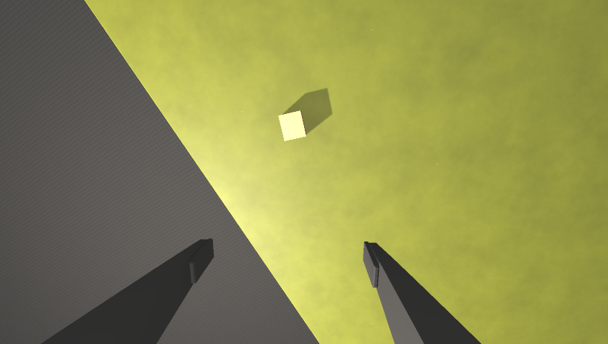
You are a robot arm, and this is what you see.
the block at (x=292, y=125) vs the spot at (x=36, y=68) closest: the block at (x=292, y=125)
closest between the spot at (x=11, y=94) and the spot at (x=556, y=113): the spot at (x=556, y=113)
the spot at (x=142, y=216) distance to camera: 131cm
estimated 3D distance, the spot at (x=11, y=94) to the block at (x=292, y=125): 158cm
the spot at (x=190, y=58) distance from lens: 37cm
